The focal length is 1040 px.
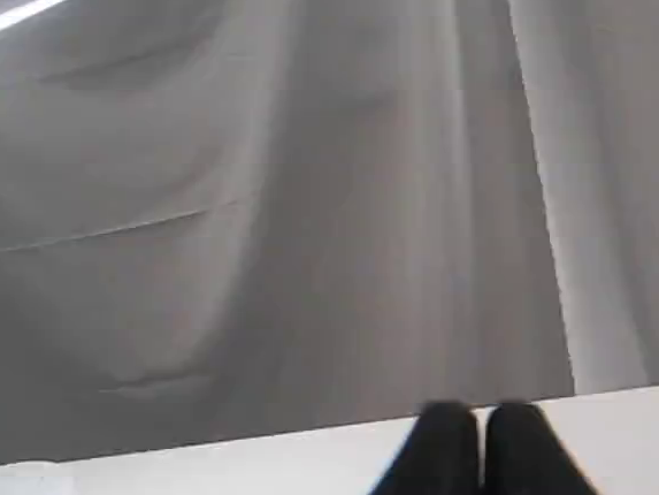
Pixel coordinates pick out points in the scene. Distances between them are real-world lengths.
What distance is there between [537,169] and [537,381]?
0.962 ft

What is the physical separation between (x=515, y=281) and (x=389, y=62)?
0.336 meters

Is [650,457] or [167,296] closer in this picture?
[650,457]

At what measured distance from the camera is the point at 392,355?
1.478m

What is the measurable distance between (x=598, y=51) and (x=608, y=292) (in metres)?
0.316

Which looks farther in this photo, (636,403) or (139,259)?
(139,259)

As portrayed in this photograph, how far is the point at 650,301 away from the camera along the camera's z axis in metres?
1.321

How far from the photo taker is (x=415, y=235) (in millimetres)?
1417

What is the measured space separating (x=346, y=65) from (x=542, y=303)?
1.346 feet

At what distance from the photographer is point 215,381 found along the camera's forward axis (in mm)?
1597

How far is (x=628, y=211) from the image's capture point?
130.3 centimetres

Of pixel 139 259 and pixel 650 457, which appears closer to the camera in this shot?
pixel 650 457

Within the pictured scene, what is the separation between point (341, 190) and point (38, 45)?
460mm

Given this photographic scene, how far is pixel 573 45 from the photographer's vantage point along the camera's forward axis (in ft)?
4.188

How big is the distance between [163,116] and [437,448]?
4.646 ft

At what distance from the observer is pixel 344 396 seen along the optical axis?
1523 millimetres

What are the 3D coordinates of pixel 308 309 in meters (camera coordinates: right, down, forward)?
(-0.029, 0.088, 1.507)

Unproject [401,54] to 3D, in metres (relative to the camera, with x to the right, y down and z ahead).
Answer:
(0.093, -0.251, 1.350)

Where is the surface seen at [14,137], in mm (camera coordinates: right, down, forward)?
(-443, -158, 1568)

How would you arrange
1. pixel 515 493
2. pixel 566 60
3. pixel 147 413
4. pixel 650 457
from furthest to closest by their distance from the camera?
pixel 147 413 > pixel 566 60 > pixel 650 457 > pixel 515 493

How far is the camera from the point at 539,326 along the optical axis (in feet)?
4.546

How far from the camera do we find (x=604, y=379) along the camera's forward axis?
4.488ft

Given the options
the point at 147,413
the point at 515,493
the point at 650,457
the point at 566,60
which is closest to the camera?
the point at 515,493
